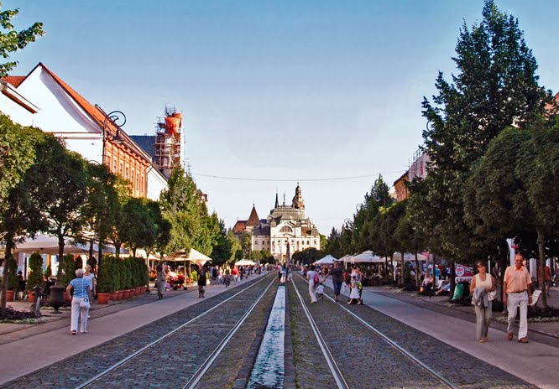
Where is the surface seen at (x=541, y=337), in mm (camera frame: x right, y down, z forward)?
(6238, 3402, 17679)

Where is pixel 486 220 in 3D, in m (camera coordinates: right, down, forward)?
(6.22, 0.79, 22.28)

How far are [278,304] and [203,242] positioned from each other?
141ft

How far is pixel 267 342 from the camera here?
1582 centimetres

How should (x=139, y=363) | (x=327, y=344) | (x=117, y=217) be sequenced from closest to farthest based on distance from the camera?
(x=139, y=363) → (x=327, y=344) → (x=117, y=217)

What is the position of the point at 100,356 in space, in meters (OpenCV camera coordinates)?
(-3.39, 3.07, 14.12)

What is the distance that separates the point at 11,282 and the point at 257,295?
17.0m

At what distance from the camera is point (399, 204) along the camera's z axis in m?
49.6

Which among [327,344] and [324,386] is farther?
[327,344]

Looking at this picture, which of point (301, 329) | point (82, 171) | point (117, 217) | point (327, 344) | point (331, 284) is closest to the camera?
point (327, 344)

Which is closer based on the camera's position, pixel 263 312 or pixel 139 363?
pixel 139 363

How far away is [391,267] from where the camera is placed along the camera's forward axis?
66.8 metres

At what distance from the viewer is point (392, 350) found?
49.8 feet

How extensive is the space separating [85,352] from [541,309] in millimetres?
14038

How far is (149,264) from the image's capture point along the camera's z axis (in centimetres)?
7373

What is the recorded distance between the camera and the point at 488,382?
1076 cm

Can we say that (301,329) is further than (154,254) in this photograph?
No

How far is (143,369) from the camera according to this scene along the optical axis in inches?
487

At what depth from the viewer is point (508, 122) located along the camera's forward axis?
86.9ft

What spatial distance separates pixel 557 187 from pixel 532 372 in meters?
6.28

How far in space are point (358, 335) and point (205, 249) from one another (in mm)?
58832

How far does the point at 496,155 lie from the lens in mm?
21586

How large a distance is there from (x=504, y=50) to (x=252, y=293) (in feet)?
93.1
